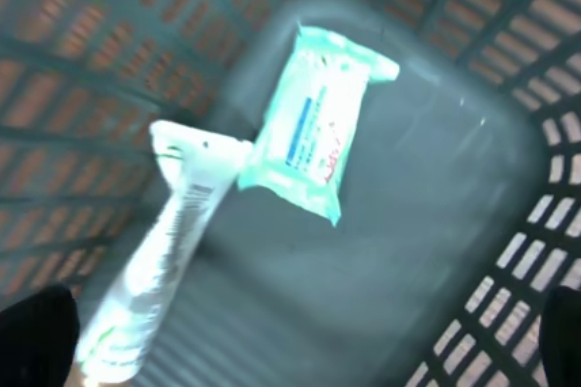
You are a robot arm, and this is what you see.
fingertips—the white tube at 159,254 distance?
21.6cm
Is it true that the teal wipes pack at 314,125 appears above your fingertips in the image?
yes
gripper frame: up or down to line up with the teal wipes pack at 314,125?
down
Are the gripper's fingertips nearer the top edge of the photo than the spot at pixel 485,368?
yes
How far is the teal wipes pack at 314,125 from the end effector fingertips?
21.5cm
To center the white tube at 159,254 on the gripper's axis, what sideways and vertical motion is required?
left: 9.2cm, then down: 11.4cm
